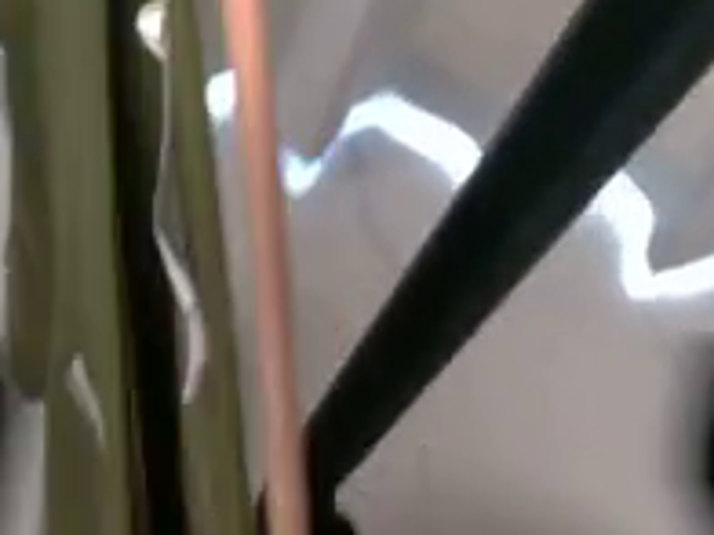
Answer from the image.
**Question:** Camera distance of the point at 435,52? Answer in a sentence.
**Answer:** The point at 435,52 has a depth from the camera of 1.30 m.

**Question:** Which one is closer to the lens, the point at 555,369 or the point at 340,9, in this image? Answer in a sentence.
**Answer:** Of the point at 555,369 and the point at 340,9, the camera is closer to the point at 340,9.

**Question:** Is the point at 672,234 farther from the camera than the point at 435,514? Yes or no?
**Answer:** Yes.

**Question:** How long would a straight line from the point at 555,369 to the point at 373,45 be? Reply in plain English.
**Answer:** Straight-line distance, the point at 555,369 to the point at 373,45: 0.43 m.

**Question:** distance from the point at 672,234 to the point at 340,9? Answer in a sentence.
**Answer:** The straight-line distance between the point at 672,234 and the point at 340,9 is 0.54 m.

**Question:** what depth is the point at 373,45 at
Answer in a sentence.
**Answer:** The distance from the camera to the point at 373,45 comes out to 1.22 m.

**Question:** How far apart, point to point, are the point at 435,52 and the point at 435,514? Answer in a sentence.
**Answer:** The 3D distance between the point at 435,52 and the point at 435,514 comes to 0.49 m.

